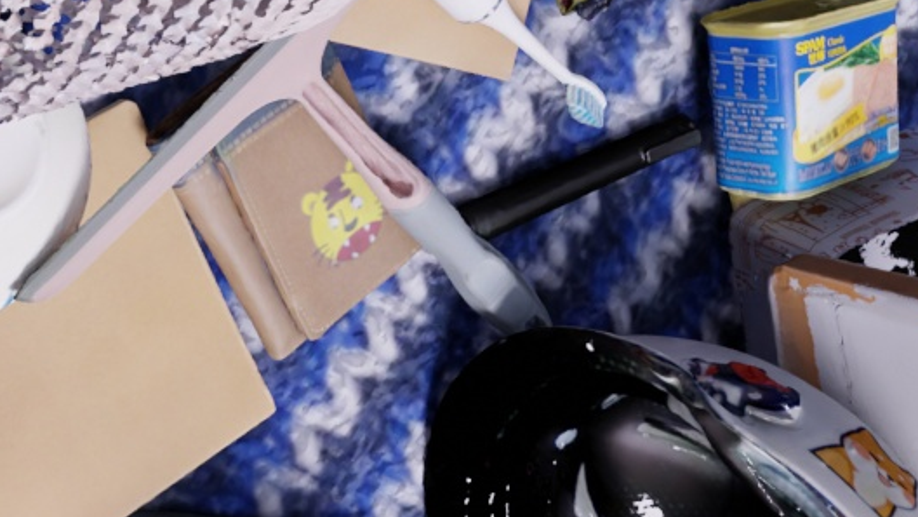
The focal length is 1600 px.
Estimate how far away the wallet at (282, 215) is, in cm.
65.4
